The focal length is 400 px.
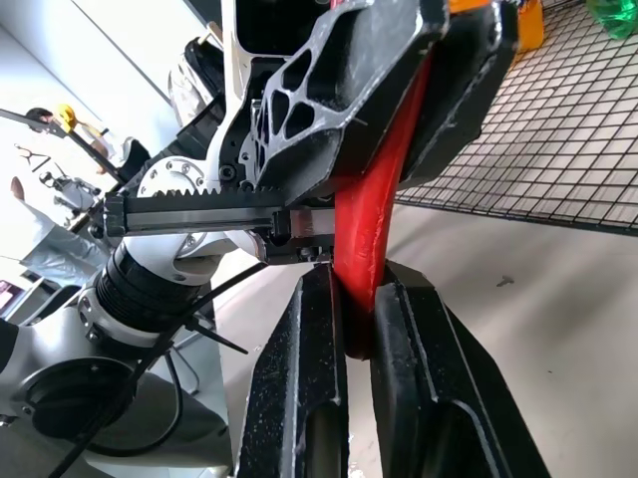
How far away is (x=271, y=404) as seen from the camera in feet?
0.193

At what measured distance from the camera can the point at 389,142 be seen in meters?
0.063

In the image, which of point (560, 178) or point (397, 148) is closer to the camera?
point (397, 148)

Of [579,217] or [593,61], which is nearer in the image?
[579,217]

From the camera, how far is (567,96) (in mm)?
253

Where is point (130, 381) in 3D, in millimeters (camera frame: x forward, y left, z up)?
(248, 118, -91)

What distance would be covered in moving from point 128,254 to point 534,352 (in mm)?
210

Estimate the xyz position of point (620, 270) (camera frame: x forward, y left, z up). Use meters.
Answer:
(0.160, -0.125, -0.013)

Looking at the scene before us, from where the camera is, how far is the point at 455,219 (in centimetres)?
24.4

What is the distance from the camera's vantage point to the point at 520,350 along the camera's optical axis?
0.535 ft

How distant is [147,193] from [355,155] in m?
0.180

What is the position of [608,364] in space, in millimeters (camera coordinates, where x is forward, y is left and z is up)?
(140, -105, -45)

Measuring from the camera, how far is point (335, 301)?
0.242ft

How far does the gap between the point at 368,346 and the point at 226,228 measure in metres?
0.050

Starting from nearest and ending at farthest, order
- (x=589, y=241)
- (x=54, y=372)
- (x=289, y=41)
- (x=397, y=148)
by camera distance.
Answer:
(x=397, y=148) < (x=289, y=41) < (x=589, y=241) < (x=54, y=372)

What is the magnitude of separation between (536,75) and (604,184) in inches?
5.55

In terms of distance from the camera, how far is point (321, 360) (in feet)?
0.203

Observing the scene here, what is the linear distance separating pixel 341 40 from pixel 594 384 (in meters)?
0.147

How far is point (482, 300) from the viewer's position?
7.54 inches

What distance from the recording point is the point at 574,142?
0.222 m

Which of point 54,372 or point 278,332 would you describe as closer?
point 278,332

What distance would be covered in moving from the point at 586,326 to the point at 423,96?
141 mm

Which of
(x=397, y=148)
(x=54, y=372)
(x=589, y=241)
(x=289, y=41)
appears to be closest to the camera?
(x=397, y=148)
